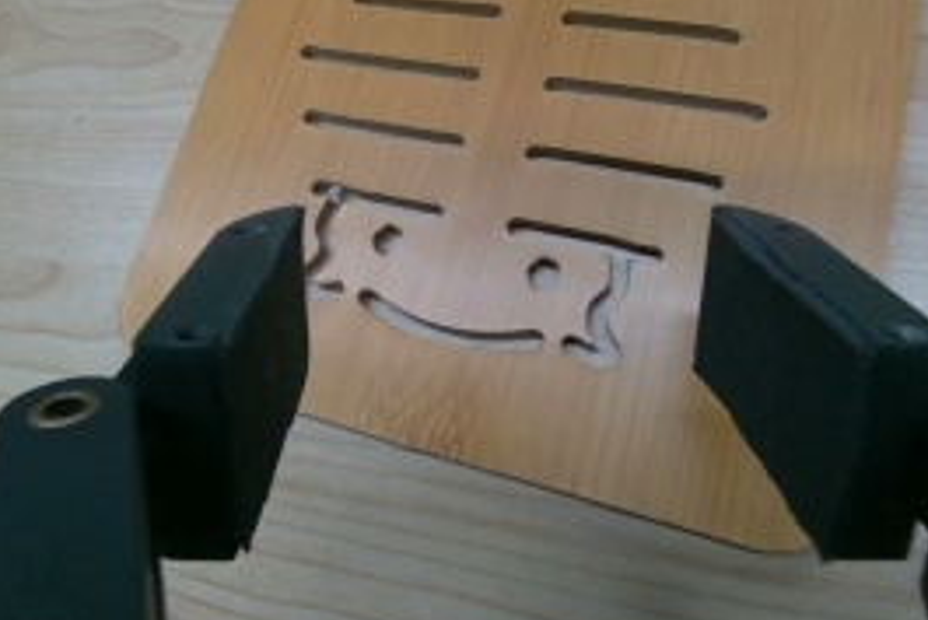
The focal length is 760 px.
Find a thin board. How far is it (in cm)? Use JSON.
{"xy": [572, 36], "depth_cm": 15.5}
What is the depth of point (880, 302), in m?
0.073
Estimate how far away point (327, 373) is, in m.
0.144
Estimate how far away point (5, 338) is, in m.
0.169
